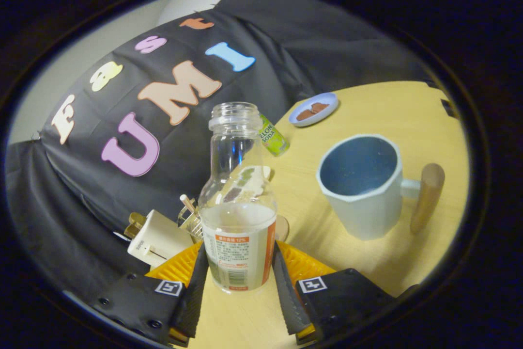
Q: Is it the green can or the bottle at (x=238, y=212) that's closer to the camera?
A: The bottle is closest.
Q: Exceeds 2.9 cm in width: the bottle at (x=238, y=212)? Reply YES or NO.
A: YES
